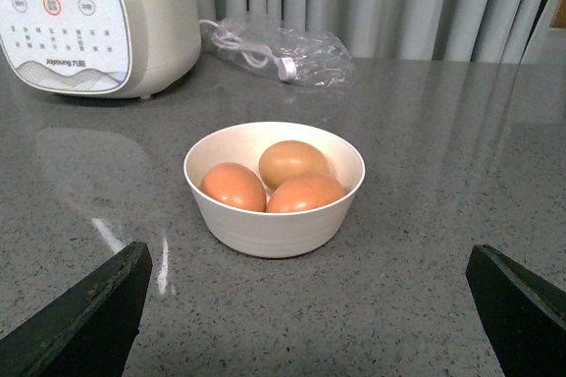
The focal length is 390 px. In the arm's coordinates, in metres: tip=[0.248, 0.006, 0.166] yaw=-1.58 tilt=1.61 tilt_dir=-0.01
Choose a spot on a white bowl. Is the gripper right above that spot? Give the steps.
White bowl: pixel (260, 235)
Where the gripper would land: below the image
Error right in the image ≈ -0.016 m
Error up in the image ≈ 0.102 m
Image right, in the arm's axes = (cos(yaw), sin(yaw)) = (cos(-1.58), sin(-1.58)) = (-0.009, -1.000)
Image up, in the arm's axes = (-sin(yaw), cos(yaw)) = (1.000, -0.009)
Move = error right · image right + error up · image up = -0.016 · (-0.009, -1.000) + 0.102 · (1.000, -0.009) = (0.102, 0.015) m
Target = tip + move = (0.248, 0.006) + (0.102, 0.015) = (0.350, 0.021) m
Distance to move = √(0.102² + 0.015²) = 0.103 m
Lined up (within 0.02 m)? 0.103 ≥ 0.02, so no
